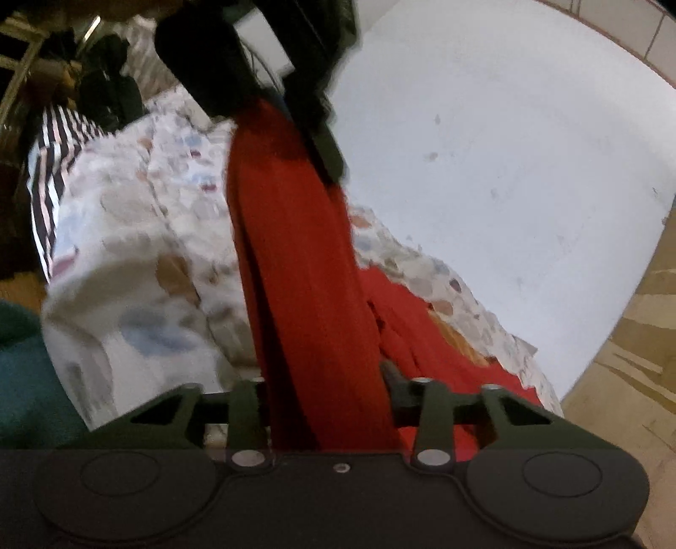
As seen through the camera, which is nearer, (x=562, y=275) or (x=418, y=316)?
(x=418, y=316)

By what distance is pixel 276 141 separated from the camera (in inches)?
4.80

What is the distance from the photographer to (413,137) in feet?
5.428

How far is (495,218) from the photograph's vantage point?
1485 mm

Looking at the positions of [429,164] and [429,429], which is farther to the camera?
[429,164]

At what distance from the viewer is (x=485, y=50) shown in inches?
57.22

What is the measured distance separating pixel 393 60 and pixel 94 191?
6.928ft

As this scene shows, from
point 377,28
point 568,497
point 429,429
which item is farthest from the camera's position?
point 377,28

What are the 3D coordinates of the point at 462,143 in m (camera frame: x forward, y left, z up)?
(1.547, -0.676, 0.831)

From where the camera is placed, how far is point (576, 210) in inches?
51.25

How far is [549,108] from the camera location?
132.8cm

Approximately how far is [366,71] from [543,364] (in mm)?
2101

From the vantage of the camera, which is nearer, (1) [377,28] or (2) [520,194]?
(2) [520,194]

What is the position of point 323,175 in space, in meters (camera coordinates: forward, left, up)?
(0.134, 0.008, 0.052)

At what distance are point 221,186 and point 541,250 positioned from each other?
4.929 feet

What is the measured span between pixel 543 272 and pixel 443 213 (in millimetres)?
615

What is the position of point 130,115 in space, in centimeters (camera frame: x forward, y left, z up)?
(70.3, 65.5, 54.5)

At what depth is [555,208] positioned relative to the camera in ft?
4.436

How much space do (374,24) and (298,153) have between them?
2.541m

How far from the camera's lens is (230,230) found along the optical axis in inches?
15.71

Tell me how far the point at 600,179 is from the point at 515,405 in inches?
75.32

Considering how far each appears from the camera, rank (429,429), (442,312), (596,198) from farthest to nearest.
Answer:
(596,198) > (442,312) > (429,429)

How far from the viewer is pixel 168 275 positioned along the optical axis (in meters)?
0.236
